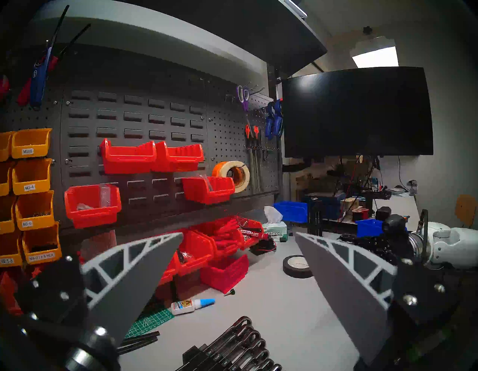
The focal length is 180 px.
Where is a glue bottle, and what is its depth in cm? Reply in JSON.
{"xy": [188, 306], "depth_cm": 41.2}
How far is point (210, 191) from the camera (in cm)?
50.6
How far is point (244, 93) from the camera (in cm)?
68.7
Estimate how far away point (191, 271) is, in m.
0.450
